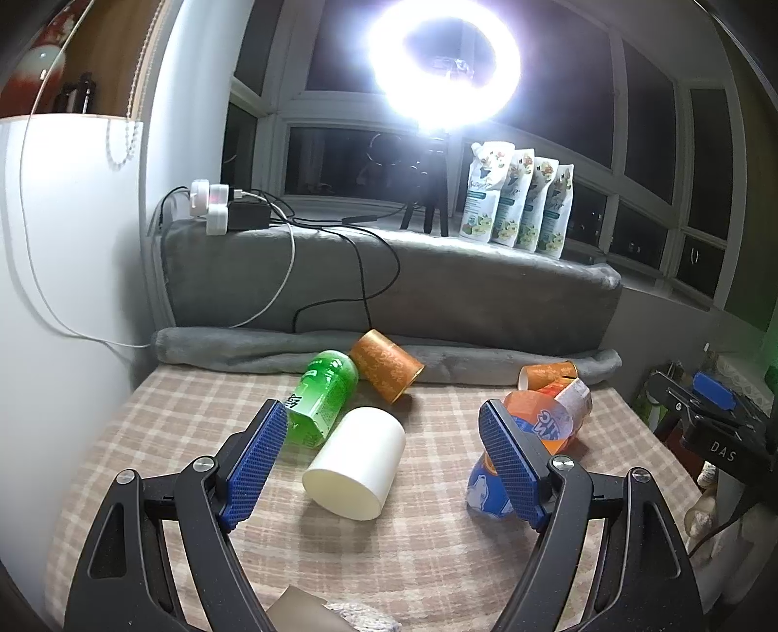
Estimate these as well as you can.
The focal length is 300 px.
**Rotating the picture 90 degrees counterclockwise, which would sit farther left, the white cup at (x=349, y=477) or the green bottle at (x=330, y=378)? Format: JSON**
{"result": "the green bottle"}

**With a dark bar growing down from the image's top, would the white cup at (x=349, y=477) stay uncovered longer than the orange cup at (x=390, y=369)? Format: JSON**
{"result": "yes"}

